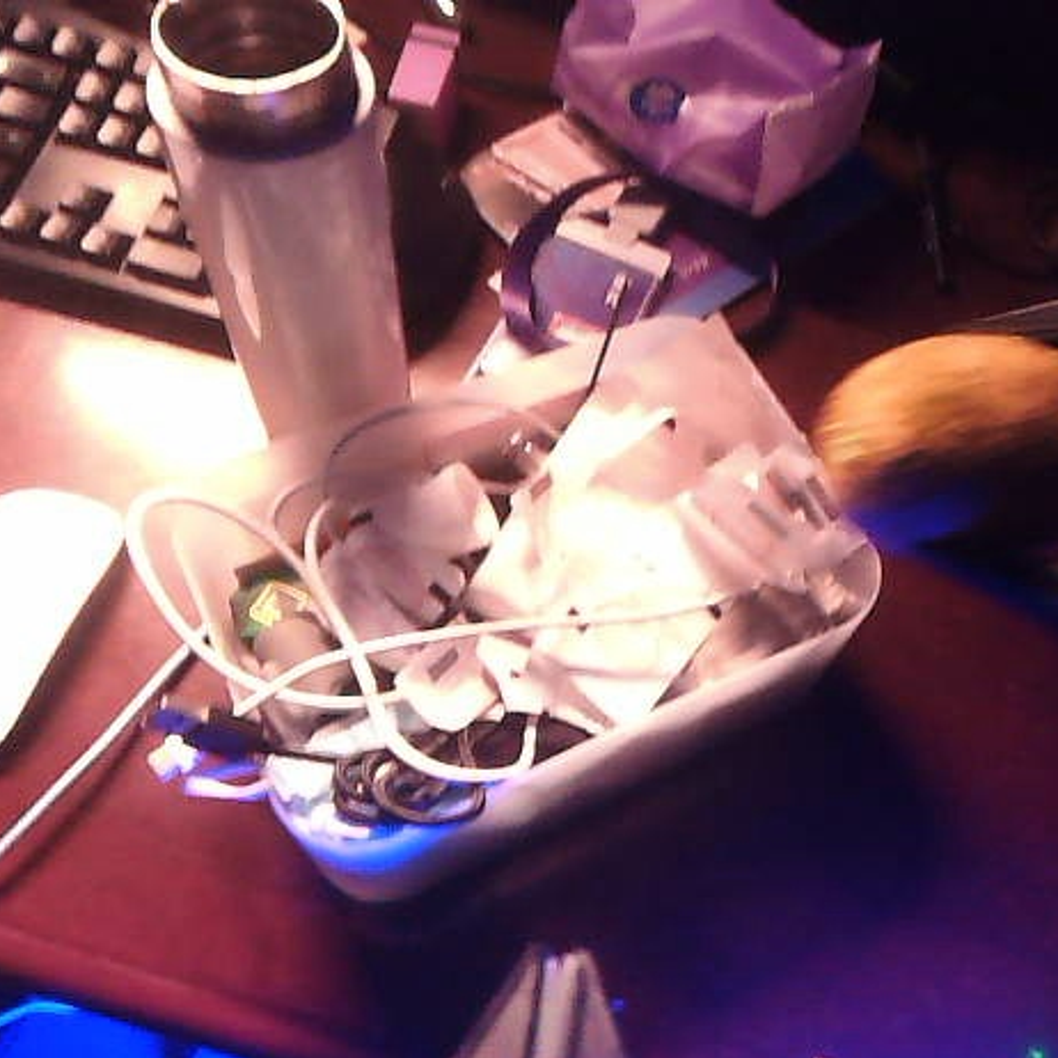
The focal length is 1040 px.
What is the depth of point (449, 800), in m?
0.31
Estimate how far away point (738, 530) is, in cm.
37.1
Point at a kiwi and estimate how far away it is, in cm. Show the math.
Location: (960, 433)
Endpoints: (962, 551), (973, 334)
Size in the image = √((973 − 962)² + (551 − 334)²) = 217 px
Actual size ≈ 5.1 cm
Distance = focal length × actual size / size in the image = 1040 × 5.1 / 217 = 24.4 cm
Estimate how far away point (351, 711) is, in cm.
34.1
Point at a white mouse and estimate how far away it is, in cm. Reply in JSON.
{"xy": [3, 617], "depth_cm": 39.6}
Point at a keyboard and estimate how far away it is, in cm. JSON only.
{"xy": [26, 129], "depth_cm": 49.1}
